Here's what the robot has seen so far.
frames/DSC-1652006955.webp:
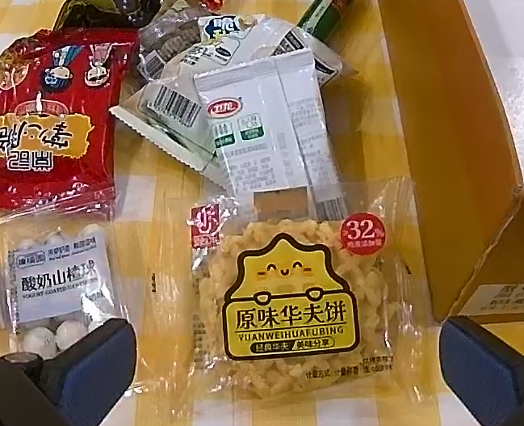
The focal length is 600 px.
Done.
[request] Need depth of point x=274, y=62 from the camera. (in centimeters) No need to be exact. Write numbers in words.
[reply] Thirty-two centimetres.
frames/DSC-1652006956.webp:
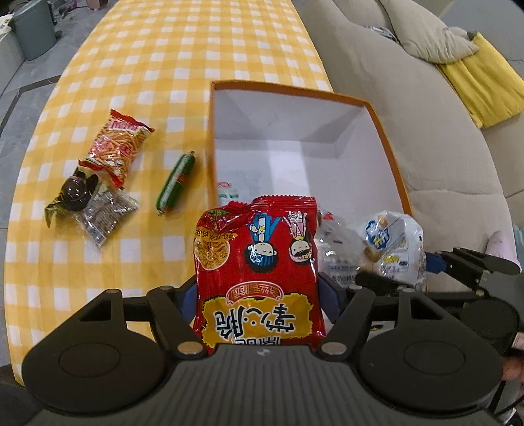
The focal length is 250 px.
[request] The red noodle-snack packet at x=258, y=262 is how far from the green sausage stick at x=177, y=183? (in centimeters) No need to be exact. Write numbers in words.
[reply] Twenty-one centimetres.
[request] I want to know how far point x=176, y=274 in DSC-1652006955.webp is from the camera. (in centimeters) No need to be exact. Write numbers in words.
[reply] Thirty centimetres.
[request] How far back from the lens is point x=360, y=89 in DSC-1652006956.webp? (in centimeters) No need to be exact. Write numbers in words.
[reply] Sixty centimetres.
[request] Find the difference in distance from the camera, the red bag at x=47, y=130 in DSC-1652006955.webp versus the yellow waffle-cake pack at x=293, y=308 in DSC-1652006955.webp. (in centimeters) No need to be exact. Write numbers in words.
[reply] Six centimetres.
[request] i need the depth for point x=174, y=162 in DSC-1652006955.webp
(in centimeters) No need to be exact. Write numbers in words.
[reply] Thirty-four centimetres.
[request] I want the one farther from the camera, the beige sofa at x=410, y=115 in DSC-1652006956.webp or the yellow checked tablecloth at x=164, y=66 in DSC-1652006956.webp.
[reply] The beige sofa.
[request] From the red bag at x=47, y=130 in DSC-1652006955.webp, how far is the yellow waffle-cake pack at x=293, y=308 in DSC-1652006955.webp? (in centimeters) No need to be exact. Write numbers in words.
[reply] Seventeen centimetres.
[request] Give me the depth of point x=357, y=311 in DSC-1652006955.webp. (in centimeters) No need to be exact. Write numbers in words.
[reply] Twenty-six centimetres.
